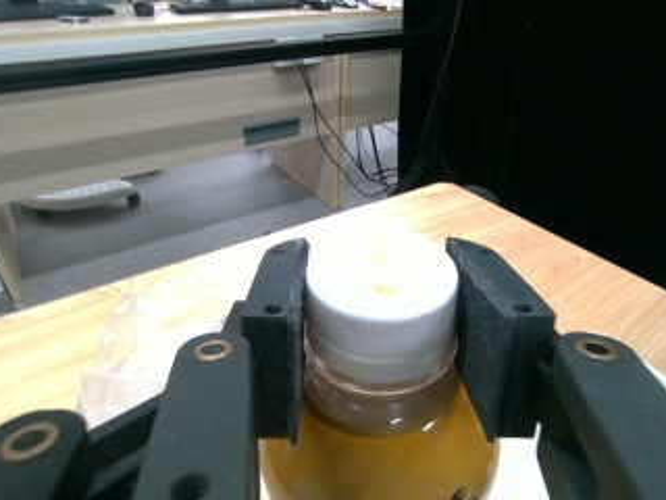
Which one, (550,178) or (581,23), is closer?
(581,23)

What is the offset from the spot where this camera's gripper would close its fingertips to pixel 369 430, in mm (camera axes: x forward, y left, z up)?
(-35, 2, -24)

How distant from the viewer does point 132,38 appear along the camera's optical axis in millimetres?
1171

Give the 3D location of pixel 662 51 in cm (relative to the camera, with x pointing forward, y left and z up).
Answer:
(111.0, -81.3, 49.0)

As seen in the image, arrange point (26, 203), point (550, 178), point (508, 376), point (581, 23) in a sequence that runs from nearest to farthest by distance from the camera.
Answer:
point (508, 376) → point (581, 23) → point (550, 178) → point (26, 203)

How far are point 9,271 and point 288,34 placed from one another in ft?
3.611

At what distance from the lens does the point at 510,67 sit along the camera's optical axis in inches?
58.59

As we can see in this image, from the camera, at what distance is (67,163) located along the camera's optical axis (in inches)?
50.42

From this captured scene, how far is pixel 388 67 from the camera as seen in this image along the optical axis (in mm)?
1710

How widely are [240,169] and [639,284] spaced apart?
1907mm

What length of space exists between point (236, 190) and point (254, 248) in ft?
4.960

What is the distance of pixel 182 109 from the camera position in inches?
54.28

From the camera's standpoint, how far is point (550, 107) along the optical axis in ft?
4.612

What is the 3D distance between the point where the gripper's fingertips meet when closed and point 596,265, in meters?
0.515

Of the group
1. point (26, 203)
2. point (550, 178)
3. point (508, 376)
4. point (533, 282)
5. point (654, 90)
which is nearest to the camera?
point (508, 376)

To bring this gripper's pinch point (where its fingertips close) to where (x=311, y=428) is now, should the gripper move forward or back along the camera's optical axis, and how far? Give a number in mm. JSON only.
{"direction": "back", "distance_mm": 31}

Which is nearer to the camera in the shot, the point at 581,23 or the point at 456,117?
the point at 581,23

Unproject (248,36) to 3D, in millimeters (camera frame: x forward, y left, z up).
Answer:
(1341, 251, 636)

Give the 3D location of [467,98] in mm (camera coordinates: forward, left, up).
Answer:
(1528, -454, 510)

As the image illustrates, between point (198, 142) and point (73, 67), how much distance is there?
56.3 centimetres

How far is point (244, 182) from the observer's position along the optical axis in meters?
2.070

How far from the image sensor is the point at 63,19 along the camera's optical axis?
4.071ft

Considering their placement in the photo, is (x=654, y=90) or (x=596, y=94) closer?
(x=654, y=90)

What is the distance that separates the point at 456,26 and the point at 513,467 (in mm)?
1327

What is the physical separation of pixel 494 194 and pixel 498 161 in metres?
0.126

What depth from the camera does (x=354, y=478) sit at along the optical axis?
7.8 cm

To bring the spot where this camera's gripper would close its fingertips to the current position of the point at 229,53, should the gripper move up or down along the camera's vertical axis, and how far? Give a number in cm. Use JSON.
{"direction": "up", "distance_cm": 47.6}
